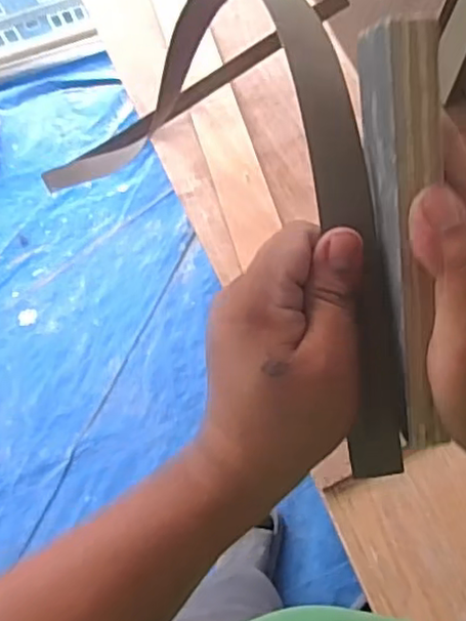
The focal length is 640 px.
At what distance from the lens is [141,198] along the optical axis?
1.729 metres

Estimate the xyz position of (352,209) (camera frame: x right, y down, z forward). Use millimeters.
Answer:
(55, -45, 279)

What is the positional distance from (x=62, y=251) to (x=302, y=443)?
1497 mm

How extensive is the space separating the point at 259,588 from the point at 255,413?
0.611m

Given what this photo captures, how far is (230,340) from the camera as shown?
10.53 inches

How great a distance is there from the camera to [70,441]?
5.017 feet

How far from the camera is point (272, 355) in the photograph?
260 mm

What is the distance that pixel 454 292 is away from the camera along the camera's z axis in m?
0.231

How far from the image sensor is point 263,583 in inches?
32.60

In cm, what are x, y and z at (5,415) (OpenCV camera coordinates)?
(-48.6, 23.7, 157.6)

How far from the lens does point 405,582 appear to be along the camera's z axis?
2.339 ft

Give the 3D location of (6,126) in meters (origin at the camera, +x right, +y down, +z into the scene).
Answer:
(-0.577, -0.493, 1.872)

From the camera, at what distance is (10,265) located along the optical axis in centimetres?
171.7

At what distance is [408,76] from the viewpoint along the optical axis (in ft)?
0.745
